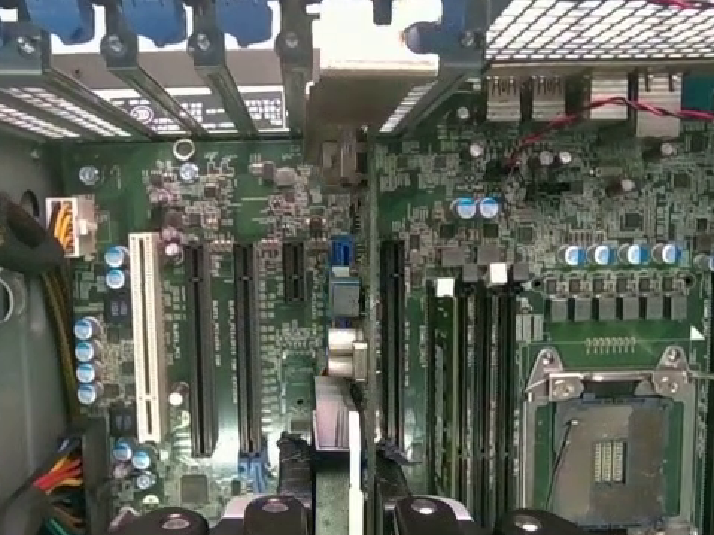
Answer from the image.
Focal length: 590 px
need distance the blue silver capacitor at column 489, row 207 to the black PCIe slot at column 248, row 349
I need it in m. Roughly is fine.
Close to 0.12 metres.
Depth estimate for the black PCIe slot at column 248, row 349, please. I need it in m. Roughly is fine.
Approximately 0.25 metres.
